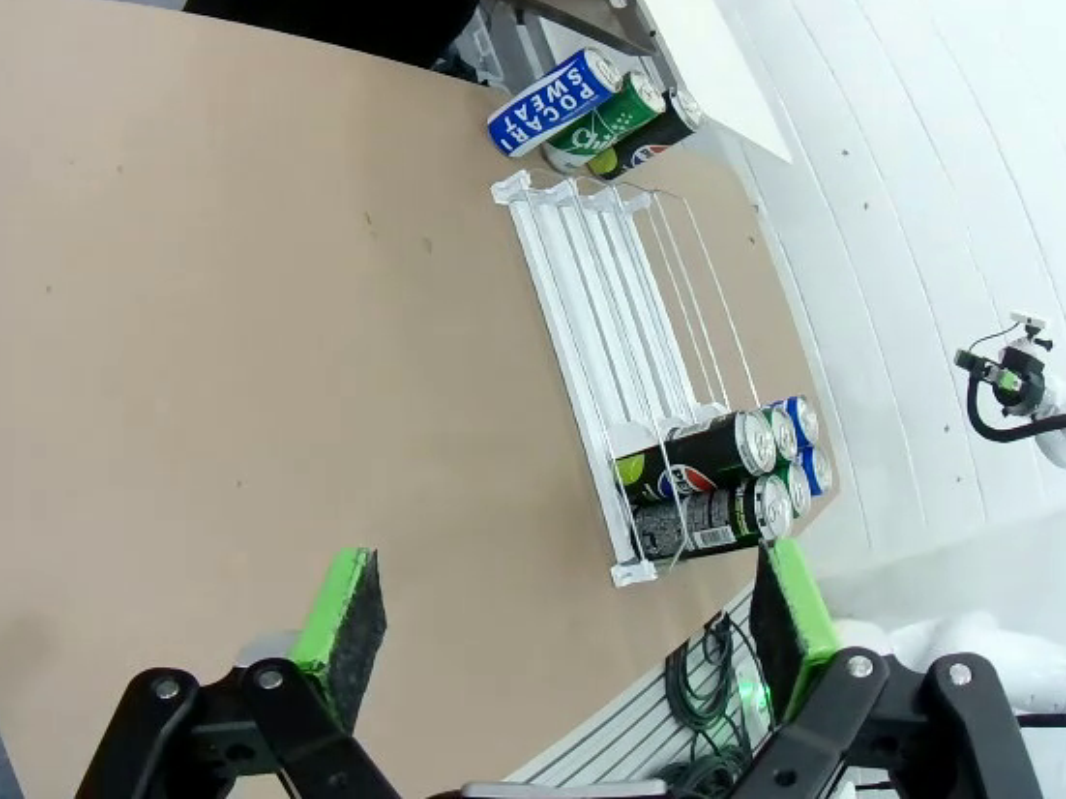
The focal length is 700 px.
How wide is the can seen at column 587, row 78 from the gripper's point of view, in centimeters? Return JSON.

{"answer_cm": 4.9}

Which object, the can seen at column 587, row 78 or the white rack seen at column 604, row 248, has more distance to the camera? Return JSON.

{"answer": "white rack"}

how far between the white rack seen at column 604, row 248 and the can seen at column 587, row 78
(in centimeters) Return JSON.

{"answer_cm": 19.7}

